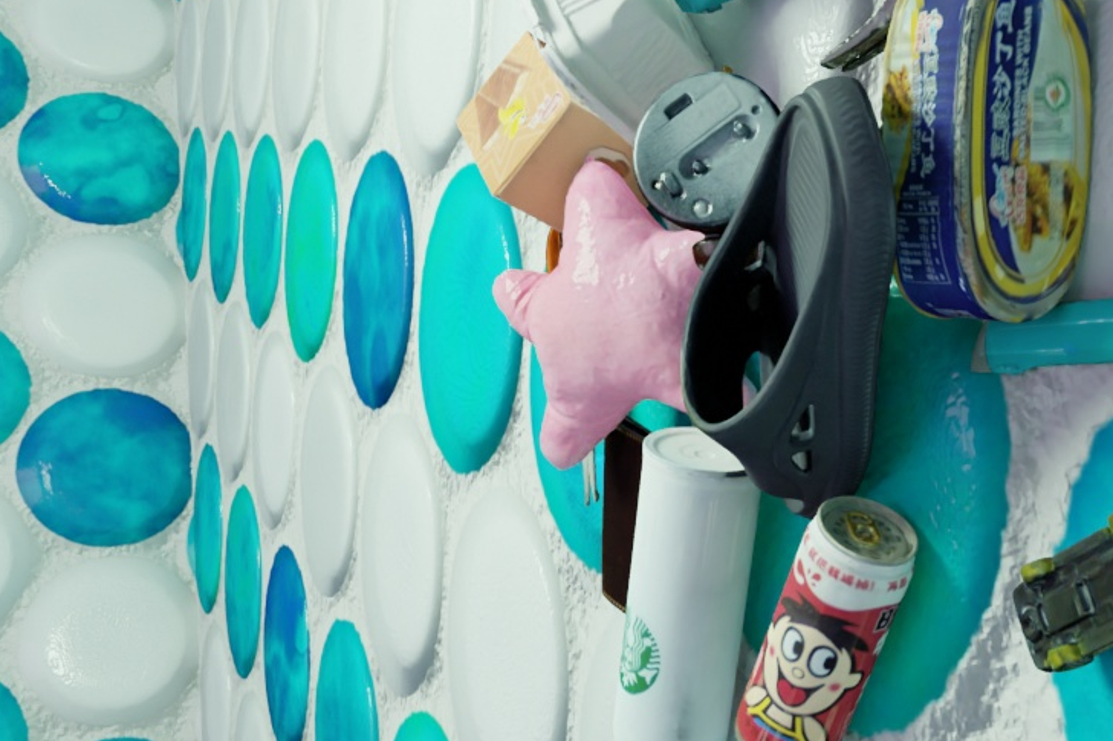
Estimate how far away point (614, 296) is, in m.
0.770
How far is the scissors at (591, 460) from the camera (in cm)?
93.9
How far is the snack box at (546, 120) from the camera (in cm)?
87.6
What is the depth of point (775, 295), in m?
0.590
